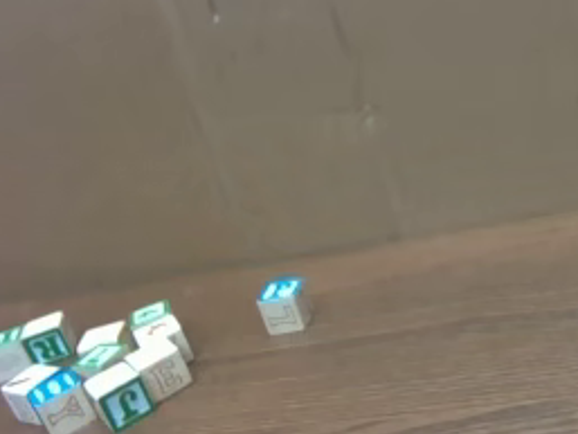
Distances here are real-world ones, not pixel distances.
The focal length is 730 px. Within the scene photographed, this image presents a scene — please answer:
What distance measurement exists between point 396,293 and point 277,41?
0.753ft

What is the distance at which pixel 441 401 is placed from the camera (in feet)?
1.36

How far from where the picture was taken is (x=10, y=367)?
64.1cm

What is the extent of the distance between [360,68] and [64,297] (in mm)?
393

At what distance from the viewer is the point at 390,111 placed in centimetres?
61.1

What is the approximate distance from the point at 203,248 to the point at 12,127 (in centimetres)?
20.5

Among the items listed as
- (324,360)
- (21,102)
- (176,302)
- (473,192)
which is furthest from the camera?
(21,102)

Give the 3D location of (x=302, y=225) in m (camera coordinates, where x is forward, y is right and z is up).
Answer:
(0.685, 0.015, -0.009)

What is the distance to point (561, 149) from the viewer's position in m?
0.57

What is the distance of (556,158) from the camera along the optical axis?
577 millimetres

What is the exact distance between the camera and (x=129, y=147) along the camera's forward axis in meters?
0.71

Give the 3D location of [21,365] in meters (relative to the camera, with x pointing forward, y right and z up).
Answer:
(0.641, -0.209, -0.121)

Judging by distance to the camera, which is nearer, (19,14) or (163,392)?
(163,392)

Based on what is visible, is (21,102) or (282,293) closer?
(282,293)

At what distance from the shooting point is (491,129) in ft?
1.93

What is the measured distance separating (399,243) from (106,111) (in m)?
0.29

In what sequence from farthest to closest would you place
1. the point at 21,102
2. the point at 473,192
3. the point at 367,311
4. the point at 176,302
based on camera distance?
the point at 21,102
the point at 176,302
the point at 473,192
the point at 367,311

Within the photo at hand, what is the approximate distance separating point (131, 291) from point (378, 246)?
0.827 feet

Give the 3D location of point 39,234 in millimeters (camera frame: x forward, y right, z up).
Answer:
(795, -240, -19)

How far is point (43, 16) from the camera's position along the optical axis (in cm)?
68.6

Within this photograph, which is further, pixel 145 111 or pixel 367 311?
pixel 145 111

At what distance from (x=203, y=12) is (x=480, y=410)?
40.2 cm

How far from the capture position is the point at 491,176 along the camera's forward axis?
1.978ft
